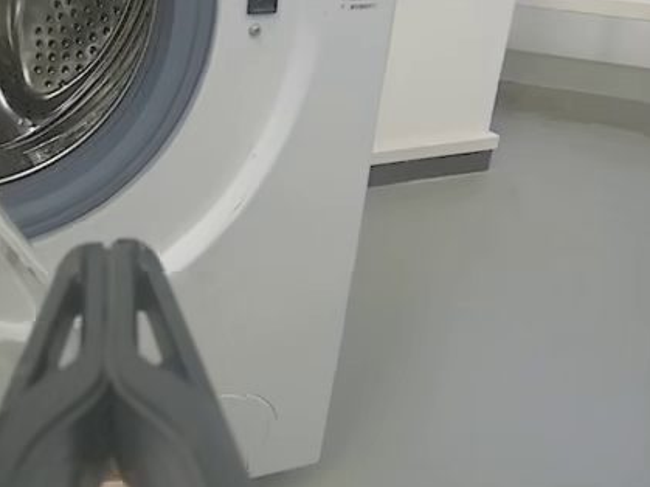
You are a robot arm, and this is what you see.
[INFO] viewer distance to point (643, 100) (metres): 1.792
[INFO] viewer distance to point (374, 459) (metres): 0.809
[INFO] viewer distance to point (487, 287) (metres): 1.111
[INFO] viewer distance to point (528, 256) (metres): 1.188
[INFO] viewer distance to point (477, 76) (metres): 1.340
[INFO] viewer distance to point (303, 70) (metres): 0.553
